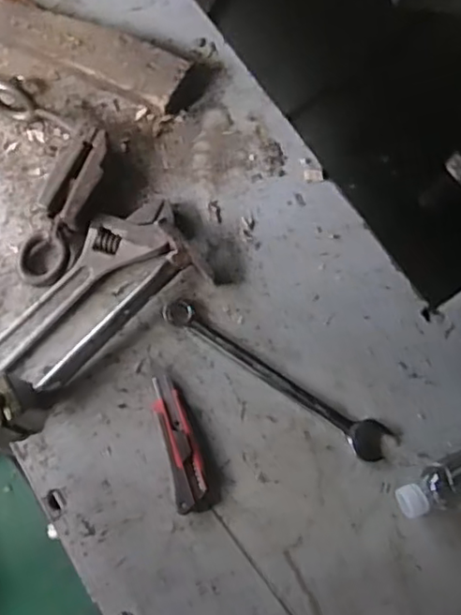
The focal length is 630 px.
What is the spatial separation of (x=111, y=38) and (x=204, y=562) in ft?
2.186

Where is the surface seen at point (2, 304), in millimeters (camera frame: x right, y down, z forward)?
(-278, -2, 747)

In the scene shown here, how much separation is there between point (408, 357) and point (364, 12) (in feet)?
3.028

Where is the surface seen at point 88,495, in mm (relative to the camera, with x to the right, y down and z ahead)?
(-159, 211, 681)

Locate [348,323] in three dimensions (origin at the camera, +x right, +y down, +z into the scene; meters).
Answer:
(0.139, 0.022, 0.763)

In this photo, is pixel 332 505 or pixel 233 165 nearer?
pixel 332 505

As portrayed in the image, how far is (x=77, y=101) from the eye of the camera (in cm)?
84.7

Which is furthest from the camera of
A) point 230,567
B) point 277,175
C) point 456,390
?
point 277,175

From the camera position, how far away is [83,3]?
91.5 centimetres

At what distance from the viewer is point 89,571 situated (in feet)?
2.152

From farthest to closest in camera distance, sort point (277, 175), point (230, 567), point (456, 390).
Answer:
1. point (277, 175)
2. point (456, 390)
3. point (230, 567)

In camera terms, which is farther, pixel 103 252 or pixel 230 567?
pixel 103 252

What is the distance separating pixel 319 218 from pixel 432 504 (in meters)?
0.360

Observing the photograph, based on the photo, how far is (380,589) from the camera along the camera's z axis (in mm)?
663

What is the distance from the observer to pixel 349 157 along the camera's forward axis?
59.42 inches

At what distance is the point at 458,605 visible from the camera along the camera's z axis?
2.130 feet

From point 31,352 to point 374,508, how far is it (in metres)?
0.430

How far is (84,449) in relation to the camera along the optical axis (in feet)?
2.286

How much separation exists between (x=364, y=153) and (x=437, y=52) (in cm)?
24.3

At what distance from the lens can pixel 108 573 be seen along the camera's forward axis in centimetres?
65.6

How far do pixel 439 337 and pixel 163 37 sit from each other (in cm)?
54.7

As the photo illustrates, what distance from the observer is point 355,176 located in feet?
4.951
